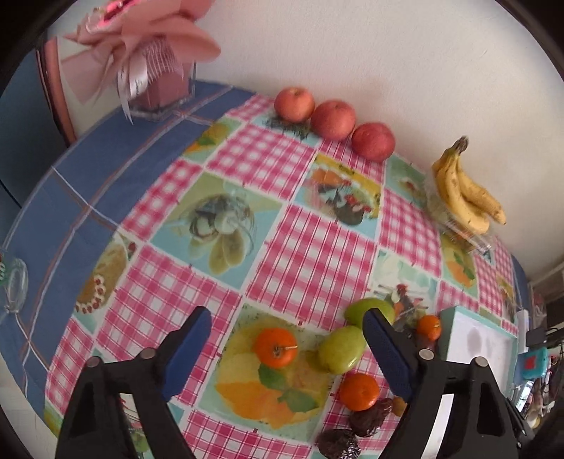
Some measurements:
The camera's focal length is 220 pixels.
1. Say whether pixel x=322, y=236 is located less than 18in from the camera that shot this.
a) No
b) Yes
b
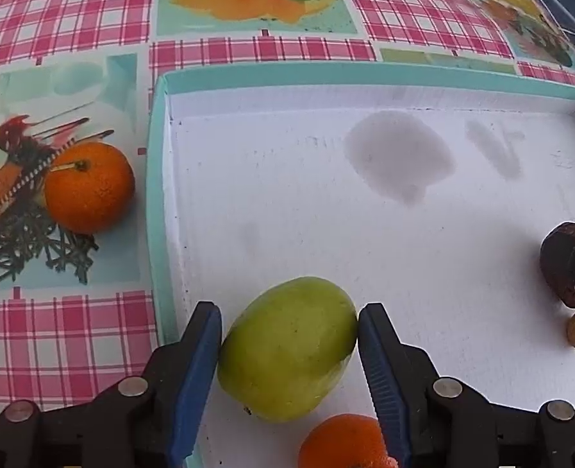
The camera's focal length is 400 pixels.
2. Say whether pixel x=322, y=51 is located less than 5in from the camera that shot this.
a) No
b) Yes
a
